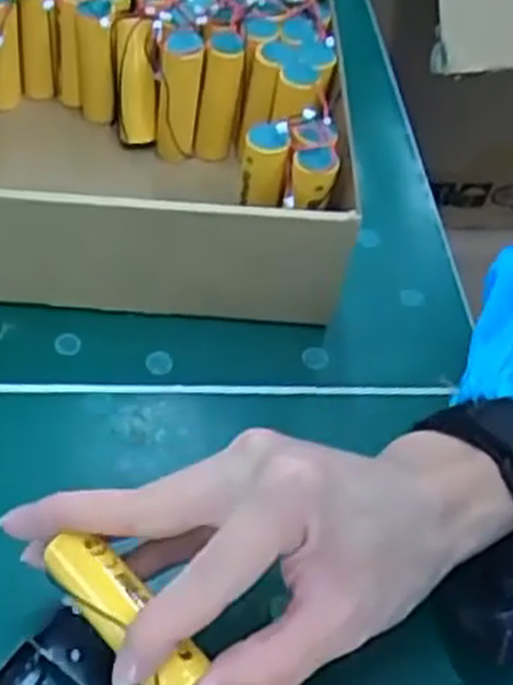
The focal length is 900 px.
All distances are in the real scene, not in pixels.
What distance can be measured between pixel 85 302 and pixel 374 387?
149mm

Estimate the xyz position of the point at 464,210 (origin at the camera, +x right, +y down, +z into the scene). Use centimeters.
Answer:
(20.8, -13.3, 95.1)

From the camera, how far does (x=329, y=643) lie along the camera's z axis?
0.936 feet

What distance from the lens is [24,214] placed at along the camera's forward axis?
0.401 meters

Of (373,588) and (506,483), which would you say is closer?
(373,588)

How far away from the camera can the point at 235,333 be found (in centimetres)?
46.2

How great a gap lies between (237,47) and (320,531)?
0.999 ft

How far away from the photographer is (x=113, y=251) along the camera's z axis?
0.420 meters

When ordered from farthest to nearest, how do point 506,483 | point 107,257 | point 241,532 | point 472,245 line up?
point 472,245
point 107,257
point 506,483
point 241,532

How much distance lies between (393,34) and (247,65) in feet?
1.039

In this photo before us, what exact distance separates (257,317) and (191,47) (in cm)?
15.3

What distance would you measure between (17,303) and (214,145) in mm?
159

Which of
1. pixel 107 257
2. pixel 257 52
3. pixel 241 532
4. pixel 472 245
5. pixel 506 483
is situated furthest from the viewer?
pixel 472 245

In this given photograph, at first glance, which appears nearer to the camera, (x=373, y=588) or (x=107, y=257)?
(x=373, y=588)

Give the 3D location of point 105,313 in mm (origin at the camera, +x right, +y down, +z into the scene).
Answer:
(-77, -15, 454)

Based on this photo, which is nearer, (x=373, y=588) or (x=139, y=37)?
(x=373, y=588)

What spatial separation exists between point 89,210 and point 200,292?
0.240 feet

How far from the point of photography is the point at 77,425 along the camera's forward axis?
420 millimetres

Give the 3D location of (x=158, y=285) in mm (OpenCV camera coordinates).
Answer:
(-49, -28, 440)

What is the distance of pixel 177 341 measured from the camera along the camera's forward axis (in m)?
0.454

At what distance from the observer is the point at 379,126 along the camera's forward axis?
67.9 centimetres

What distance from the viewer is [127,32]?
0.490 meters

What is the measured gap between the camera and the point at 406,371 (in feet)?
1.510
